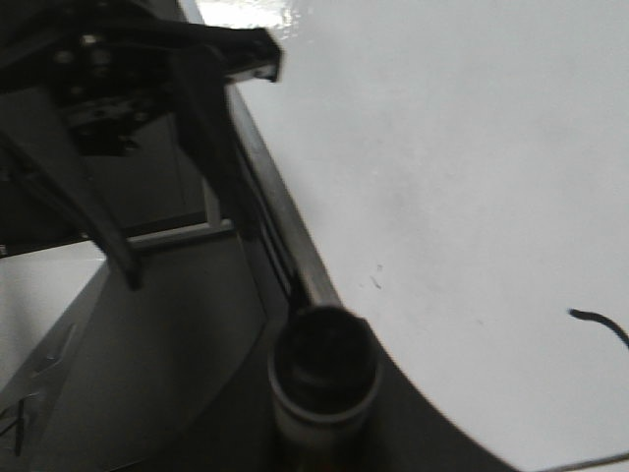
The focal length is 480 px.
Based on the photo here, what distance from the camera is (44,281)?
439mm

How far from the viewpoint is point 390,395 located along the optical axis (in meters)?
0.078

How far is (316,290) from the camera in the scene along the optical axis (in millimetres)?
326

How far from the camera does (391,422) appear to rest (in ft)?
0.234

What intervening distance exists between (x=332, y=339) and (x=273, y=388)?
11 millimetres

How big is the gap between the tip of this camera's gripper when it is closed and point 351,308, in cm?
19.6

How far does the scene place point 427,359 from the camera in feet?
0.902

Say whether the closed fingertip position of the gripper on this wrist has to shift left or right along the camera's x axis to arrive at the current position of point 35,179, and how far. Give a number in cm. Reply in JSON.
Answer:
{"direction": "left", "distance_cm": 10.4}

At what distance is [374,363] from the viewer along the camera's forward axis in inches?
2.80

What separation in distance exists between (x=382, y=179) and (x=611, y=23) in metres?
0.160

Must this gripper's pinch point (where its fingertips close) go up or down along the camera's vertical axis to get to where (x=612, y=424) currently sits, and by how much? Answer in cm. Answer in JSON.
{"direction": "down", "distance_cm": 5.8}

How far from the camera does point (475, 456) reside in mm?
62

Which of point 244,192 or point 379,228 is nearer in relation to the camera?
point 244,192

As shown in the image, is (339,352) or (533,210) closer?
(339,352)

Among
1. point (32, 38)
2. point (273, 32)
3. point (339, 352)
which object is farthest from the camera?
point (273, 32)

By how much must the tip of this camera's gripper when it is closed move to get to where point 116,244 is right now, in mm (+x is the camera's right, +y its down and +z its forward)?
(-69, -26, 47)

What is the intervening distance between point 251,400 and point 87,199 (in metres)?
0.115

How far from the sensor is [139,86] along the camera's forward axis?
0.198 metres

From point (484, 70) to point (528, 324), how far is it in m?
0.168

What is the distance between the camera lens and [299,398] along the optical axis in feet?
0.223

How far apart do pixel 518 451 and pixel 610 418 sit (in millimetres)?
46

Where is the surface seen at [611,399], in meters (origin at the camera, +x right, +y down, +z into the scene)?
(0.134, 0.079, 0.222)

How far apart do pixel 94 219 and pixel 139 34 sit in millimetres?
76

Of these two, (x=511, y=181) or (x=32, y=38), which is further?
(x=511, y=181)

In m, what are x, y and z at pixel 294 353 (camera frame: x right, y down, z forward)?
(-0.003, 0.018, 0.070)

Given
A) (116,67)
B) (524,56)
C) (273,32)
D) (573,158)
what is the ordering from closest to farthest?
(116,67), (573,158), (524,56), (273,32)

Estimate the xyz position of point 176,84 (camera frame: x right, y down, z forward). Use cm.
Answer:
(-5.7, -5.7, 19.3)
